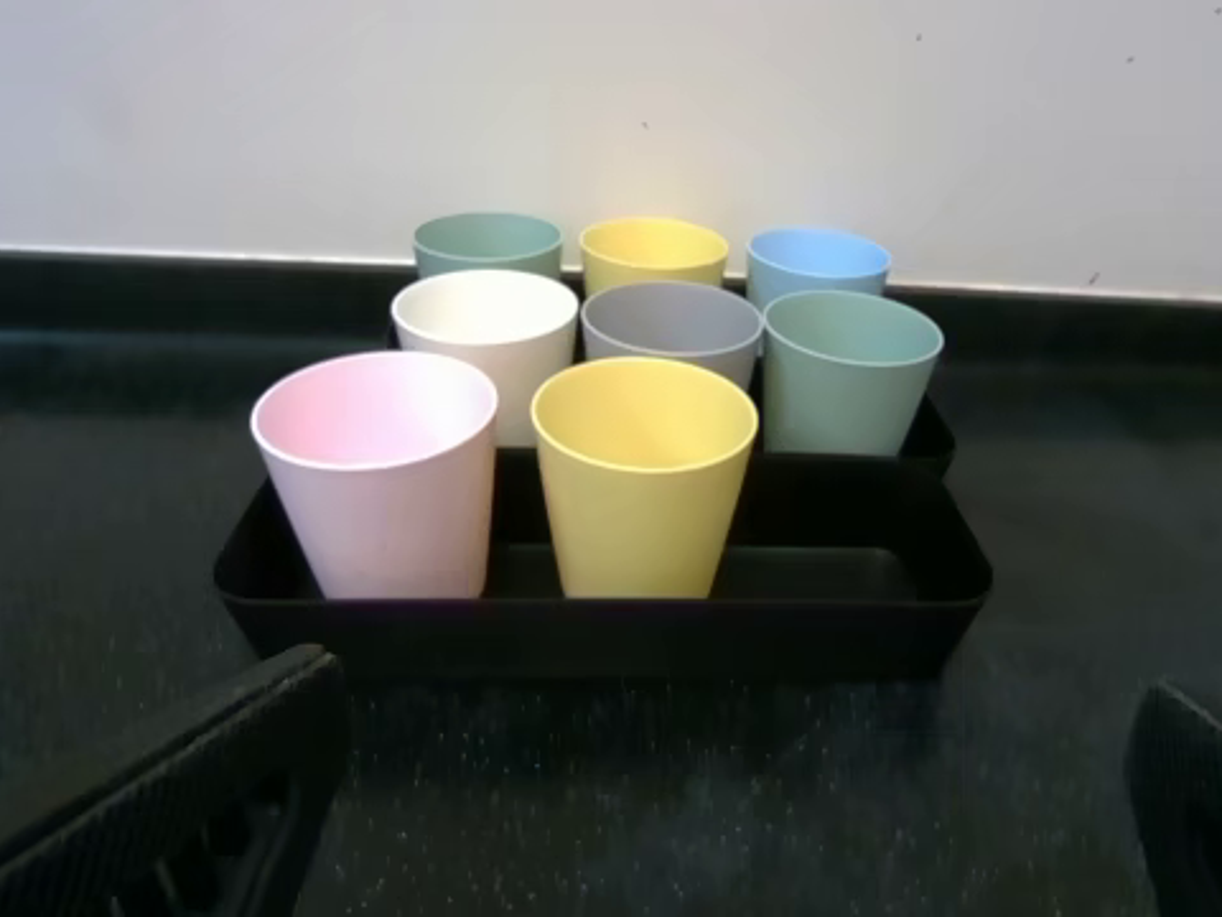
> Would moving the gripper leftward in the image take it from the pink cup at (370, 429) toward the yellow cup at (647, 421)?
No.
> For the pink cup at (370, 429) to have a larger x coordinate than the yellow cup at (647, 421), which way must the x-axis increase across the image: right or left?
Left.
